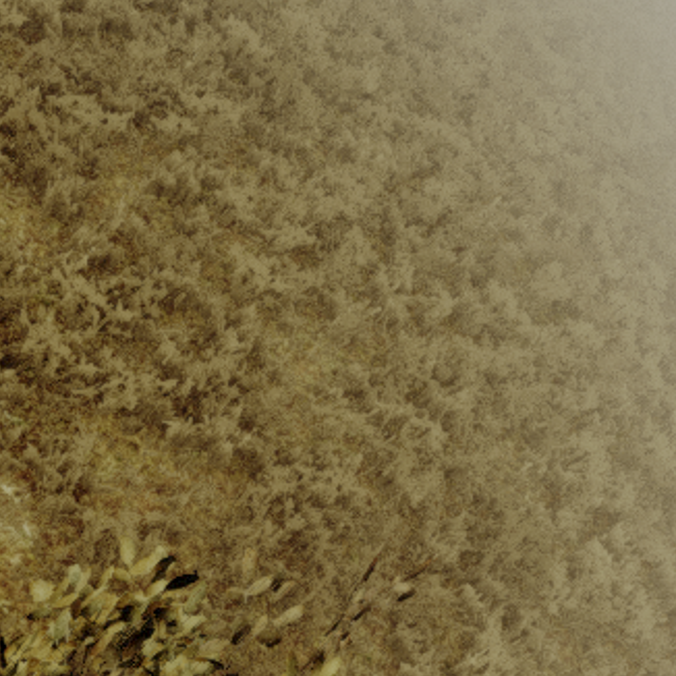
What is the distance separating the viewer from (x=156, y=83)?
261 inches

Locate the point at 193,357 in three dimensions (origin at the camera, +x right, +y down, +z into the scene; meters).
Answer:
(-1.10, 0.12, 5.75)

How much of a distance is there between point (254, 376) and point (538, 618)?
3331 mm

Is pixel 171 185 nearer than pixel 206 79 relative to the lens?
Yes

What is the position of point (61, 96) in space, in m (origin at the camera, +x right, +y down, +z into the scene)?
(-2.32, -2.13, 6.10)

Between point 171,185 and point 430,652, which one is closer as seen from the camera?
point 430,652

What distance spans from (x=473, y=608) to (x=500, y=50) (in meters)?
9.42

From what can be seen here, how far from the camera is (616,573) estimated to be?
639 centimetres

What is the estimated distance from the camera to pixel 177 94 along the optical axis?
6.76 metres

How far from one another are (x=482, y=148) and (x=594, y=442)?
15.6 feet

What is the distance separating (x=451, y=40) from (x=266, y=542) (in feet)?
29.0

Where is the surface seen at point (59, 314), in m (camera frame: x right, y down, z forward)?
(-1.97, -0.22, 5.37)

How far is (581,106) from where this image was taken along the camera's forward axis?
12442 millimetres

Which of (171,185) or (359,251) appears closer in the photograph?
(171,185)

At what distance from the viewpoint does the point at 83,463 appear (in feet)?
15.4

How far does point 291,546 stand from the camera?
532 centimetres

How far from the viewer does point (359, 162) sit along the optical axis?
7.58 metres

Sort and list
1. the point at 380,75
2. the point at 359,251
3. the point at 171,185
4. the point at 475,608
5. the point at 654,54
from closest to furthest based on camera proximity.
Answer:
the point at 475,608, the point at 171,185, the point at 359,251, the point at 380,75, the point at 654,54

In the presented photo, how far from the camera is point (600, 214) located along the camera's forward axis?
34.9ft

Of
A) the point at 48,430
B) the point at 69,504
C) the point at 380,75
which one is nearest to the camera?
the point at 69,504

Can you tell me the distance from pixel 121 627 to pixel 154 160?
14.4 feet

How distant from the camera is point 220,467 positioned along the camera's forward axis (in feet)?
17.6

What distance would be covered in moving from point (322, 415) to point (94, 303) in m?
1.90
